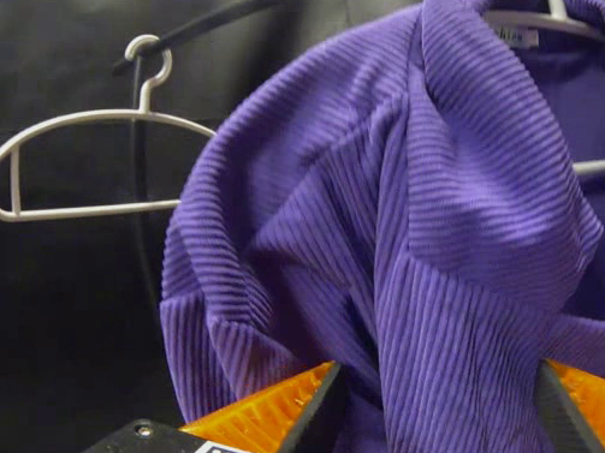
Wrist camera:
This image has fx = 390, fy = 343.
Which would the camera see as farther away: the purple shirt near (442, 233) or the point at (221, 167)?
The point at (221, 167).
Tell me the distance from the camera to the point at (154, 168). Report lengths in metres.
Approximately 0.514 m.
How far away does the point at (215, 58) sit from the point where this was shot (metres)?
Approximately 0.564 m.
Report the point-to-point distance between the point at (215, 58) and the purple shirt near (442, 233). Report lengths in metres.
Approximately 0.578 m.
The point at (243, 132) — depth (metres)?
Approximately 0.131 m.
